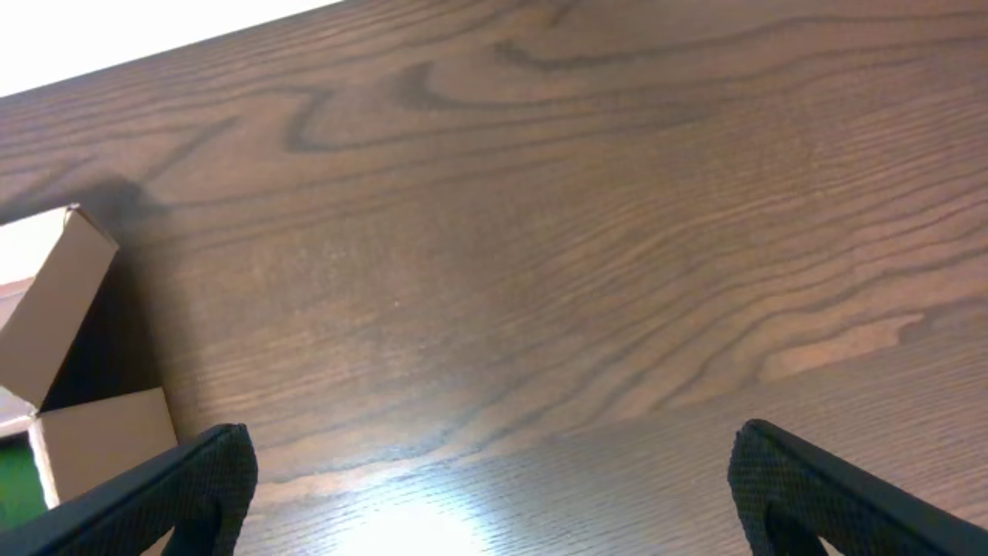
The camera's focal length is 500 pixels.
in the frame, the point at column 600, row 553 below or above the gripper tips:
Below.
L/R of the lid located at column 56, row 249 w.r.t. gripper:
Left.
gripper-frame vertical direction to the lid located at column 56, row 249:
Down.
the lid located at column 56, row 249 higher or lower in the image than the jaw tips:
Higher.
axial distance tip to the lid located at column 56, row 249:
0.21 m.
